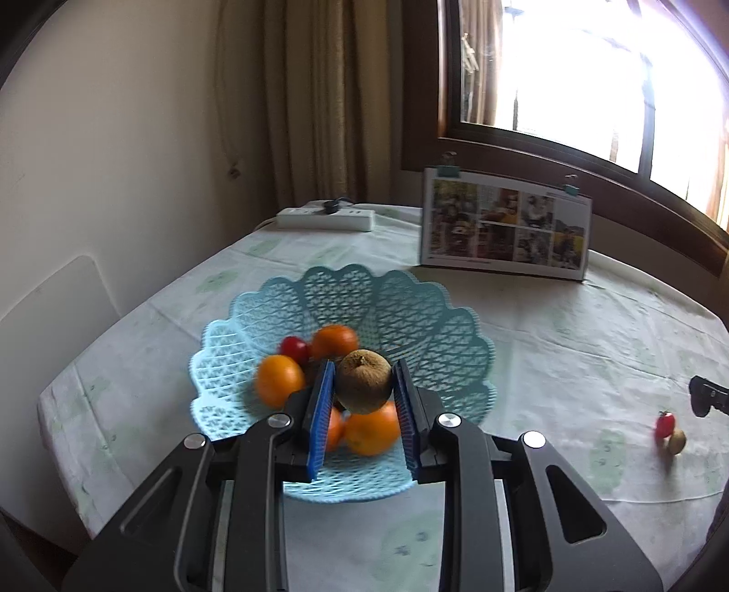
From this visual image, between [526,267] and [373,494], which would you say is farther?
[526,267]

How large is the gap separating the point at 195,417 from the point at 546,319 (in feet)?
1.186

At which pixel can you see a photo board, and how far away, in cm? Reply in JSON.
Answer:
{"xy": [506, 230], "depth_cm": 36.1}

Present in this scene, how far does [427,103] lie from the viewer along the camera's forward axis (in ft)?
2.157

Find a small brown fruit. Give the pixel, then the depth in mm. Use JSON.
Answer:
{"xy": [364, 380], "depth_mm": 112}

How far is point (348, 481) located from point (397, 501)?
0.139 ft

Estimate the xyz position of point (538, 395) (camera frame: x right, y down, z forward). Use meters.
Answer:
(0.158, 0.087, 0.204)

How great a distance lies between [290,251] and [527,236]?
1.208ft

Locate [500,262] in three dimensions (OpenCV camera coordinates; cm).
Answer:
(20.4, -5.3, 37.5)

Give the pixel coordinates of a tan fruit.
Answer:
(677, 441)

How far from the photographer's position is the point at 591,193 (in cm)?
55.2

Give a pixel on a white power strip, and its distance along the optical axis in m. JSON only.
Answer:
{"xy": [326, 220], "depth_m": 0.500}

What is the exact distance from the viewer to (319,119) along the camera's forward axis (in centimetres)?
65.8

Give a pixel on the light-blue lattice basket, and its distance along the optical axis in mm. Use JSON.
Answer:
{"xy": [423, 313], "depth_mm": 248}

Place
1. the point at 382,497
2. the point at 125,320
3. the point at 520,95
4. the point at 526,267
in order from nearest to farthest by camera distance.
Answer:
the point at 382,497
the point at 125,320
the point at 526,267
the point at 520,95

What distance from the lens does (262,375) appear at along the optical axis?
0.192m

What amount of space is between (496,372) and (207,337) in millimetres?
250

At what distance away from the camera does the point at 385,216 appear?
552 millimetres

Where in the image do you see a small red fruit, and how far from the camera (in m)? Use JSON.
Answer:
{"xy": [295, 348], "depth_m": 0.226}

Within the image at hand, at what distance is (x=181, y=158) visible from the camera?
0.538 metres

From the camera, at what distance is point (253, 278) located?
0.369 m

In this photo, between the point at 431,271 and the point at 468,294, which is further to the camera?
the point at 431,271

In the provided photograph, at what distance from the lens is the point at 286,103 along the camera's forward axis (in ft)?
2.164
